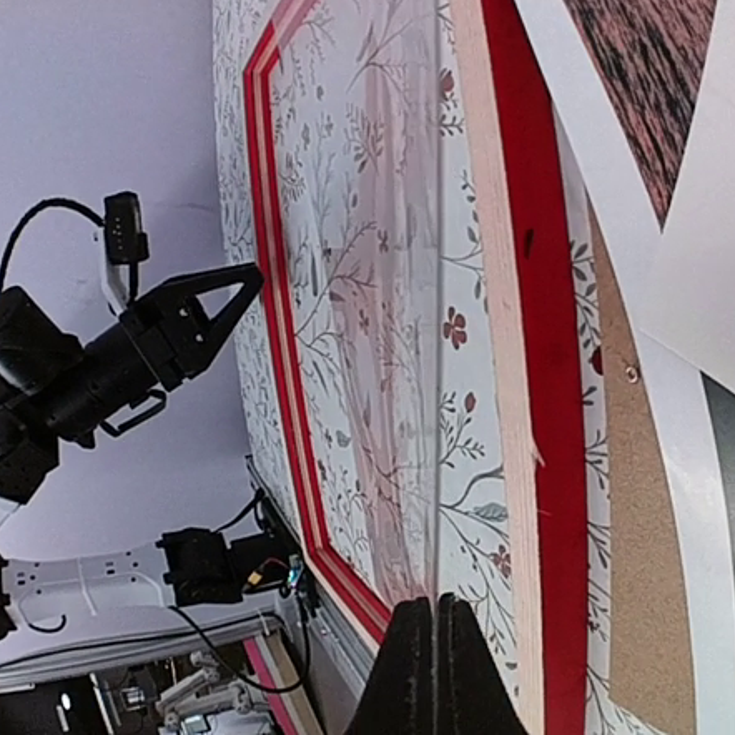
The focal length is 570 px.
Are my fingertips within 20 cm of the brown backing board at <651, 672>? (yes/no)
Yes

